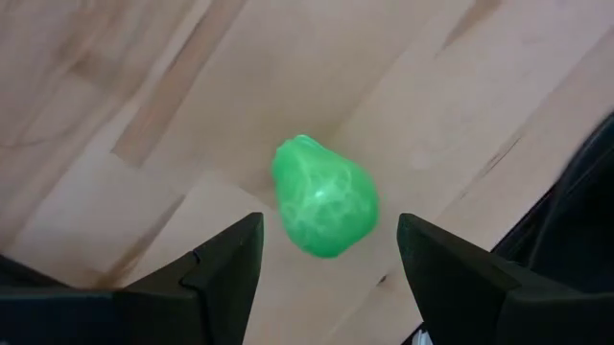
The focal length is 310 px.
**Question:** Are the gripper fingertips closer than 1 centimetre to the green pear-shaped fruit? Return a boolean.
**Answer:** False

